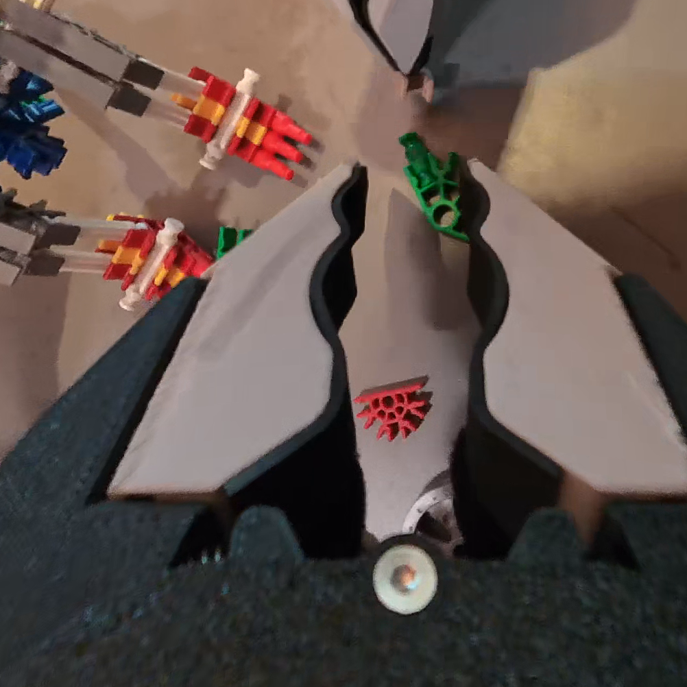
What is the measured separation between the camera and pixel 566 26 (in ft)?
0.442

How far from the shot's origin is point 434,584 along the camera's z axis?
5.7 cm

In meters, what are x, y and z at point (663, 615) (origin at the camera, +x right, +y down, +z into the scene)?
(0.029, 0.023, 0.052)

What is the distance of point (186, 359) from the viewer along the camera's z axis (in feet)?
0.277

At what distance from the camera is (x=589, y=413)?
7.1 centimetres

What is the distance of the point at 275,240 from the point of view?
0.104 m

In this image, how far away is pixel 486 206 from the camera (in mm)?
107

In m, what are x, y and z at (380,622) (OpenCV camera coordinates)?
(0.004, 0.023, 0.055)

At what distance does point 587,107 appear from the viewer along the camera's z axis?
137 mm

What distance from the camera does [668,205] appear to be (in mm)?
133

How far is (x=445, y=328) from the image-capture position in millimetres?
165
